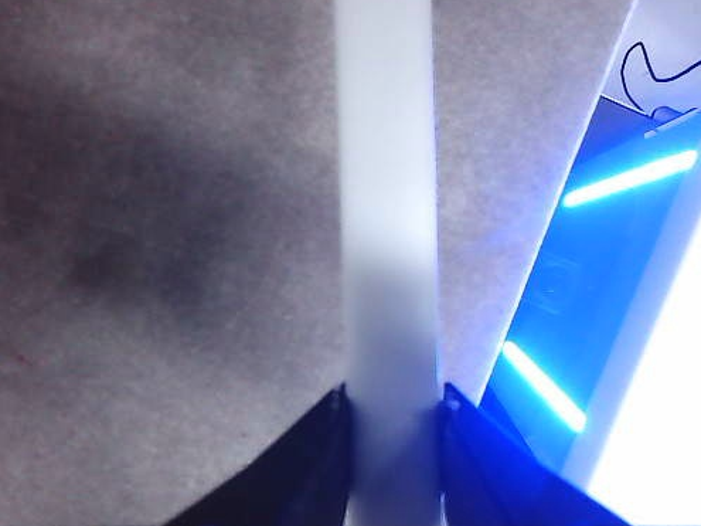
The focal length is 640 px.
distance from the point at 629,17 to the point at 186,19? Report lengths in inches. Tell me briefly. My estimate is 5.9 inches.
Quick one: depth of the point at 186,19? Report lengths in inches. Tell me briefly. It's about 8.4 inches away.
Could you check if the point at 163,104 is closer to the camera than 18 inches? Yes
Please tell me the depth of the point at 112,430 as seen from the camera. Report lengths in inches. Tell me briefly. The point at 112,430 sits about 8.6 inches away.
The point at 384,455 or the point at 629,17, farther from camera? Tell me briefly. The point at 629,17 is farther.
